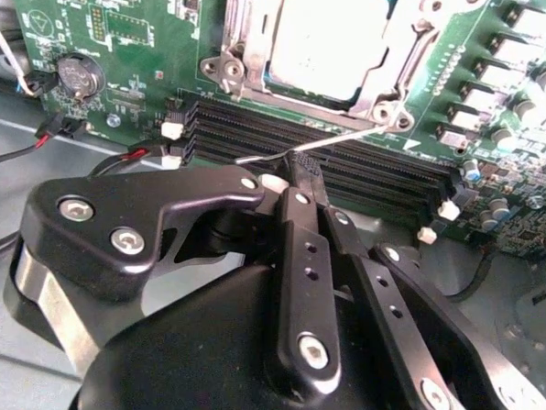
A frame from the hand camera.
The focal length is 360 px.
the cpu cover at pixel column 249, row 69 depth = 158 mm
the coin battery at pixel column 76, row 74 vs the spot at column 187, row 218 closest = The spot at column 187, row 218
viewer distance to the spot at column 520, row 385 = 82 mm
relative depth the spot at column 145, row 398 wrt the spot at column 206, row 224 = -58 mm
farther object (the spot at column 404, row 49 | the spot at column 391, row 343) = The spot at column 404, row 49
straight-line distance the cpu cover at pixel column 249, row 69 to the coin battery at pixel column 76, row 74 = 90 mm
